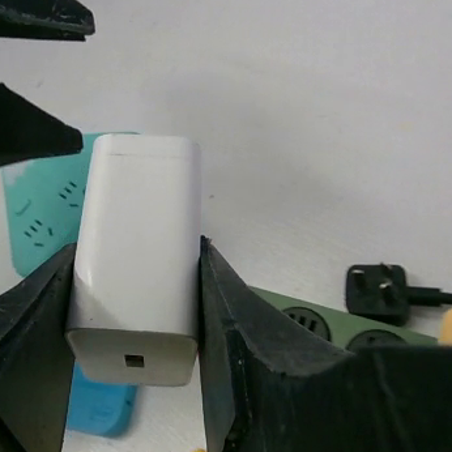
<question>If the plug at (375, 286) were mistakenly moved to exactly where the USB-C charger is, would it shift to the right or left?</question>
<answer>left</answer>
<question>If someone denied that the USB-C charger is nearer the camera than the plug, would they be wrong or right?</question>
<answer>wrong</answer>
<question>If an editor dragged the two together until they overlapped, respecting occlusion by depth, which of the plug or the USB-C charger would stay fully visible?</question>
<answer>the USB-C charger</answer>
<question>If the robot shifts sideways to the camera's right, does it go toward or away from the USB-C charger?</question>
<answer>away from</answer>
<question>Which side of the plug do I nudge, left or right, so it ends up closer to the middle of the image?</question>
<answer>right</answer>
